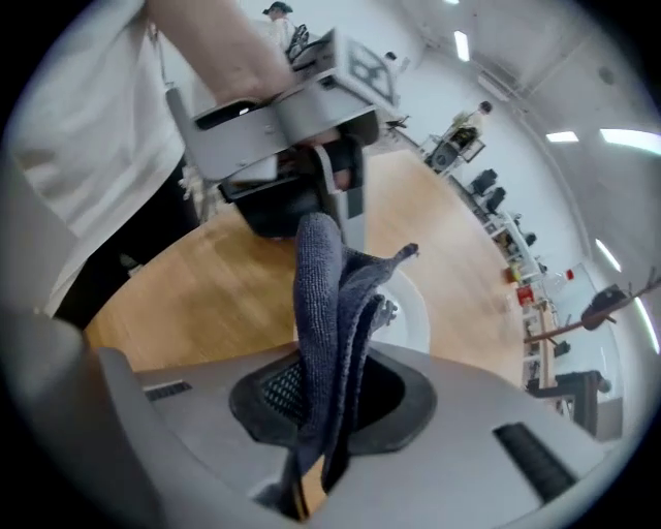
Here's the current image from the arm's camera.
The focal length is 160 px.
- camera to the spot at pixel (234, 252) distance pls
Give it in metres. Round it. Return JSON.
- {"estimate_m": 0.14}
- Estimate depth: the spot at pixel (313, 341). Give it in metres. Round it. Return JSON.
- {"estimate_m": 0.07}
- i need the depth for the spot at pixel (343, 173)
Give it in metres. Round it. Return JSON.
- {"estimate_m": 0.10}
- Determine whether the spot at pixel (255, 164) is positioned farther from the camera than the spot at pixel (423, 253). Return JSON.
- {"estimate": false}
